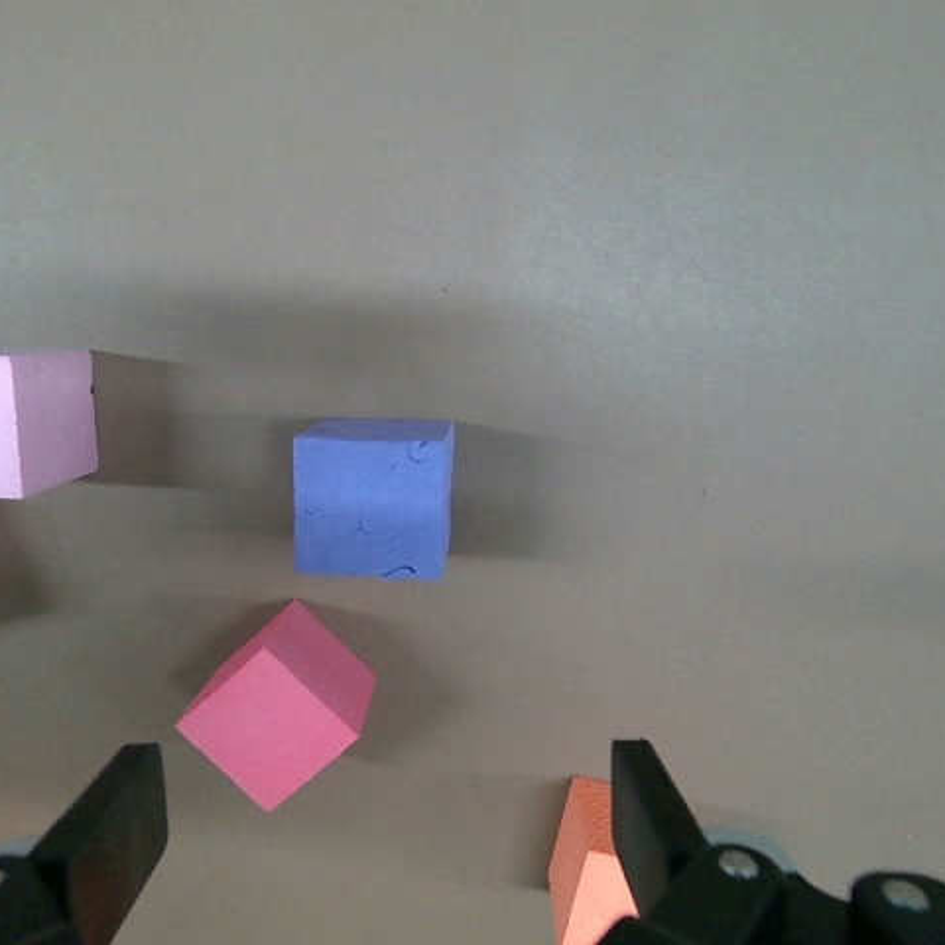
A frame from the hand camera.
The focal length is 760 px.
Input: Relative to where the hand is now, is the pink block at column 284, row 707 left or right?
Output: left
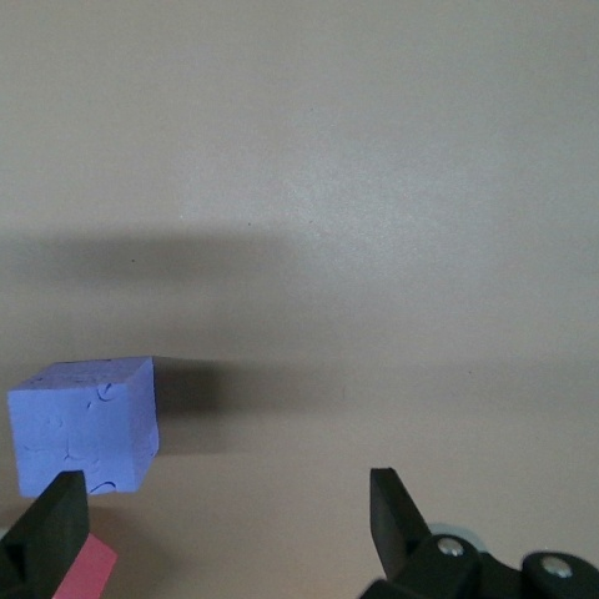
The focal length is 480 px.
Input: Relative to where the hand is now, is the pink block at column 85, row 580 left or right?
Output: left
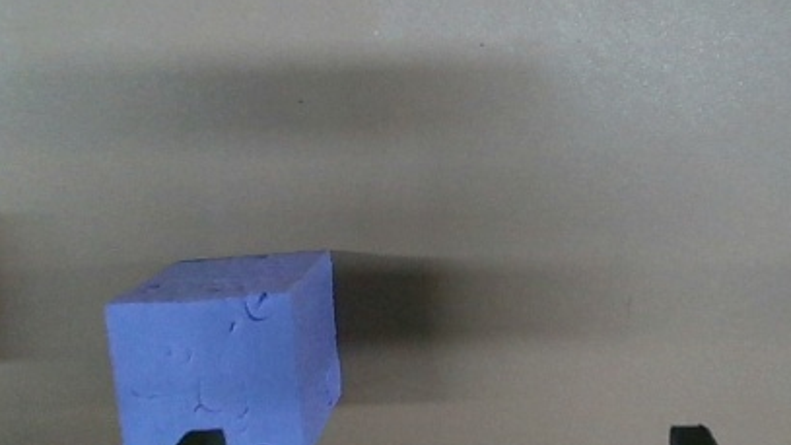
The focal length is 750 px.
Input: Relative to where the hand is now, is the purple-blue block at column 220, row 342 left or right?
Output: left
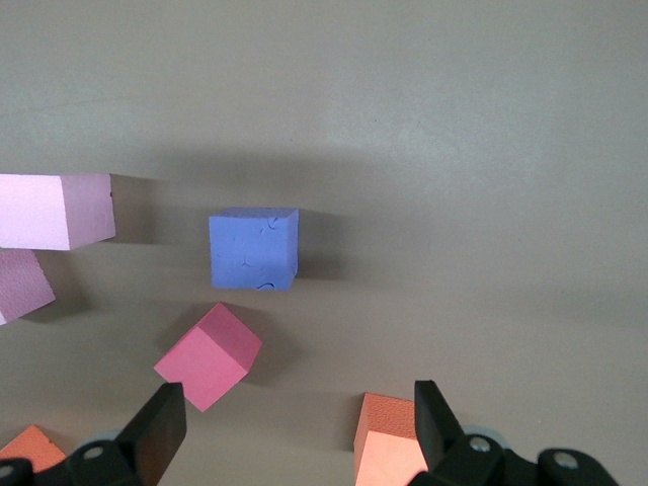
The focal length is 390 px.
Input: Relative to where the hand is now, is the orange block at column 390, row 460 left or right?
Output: right
